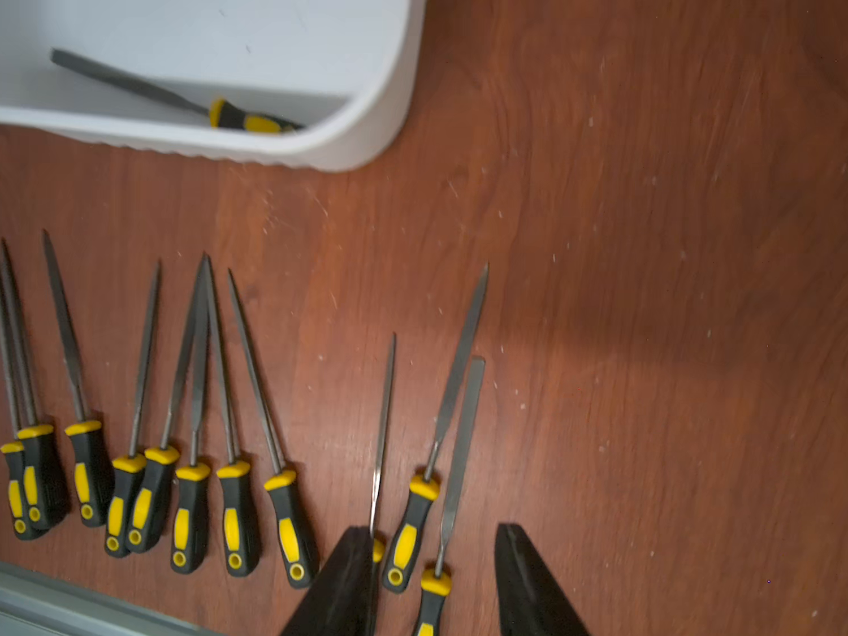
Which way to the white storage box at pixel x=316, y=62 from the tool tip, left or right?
Left, as far as I can tell.

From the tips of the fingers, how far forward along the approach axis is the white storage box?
Roughly 17.9 centimetres.

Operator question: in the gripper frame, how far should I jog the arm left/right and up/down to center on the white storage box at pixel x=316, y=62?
Move the gripper 6.8 centimetres to the left and 11.9 centimetres up.

